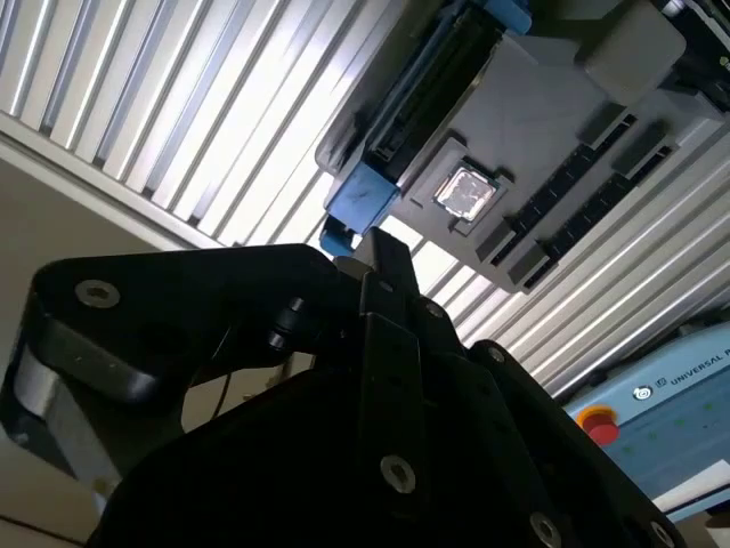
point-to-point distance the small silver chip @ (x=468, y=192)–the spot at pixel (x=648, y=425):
29.8 cm.
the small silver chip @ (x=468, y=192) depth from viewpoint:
32.7 cm.
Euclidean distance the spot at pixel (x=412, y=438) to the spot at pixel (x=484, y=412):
2.1 cm.
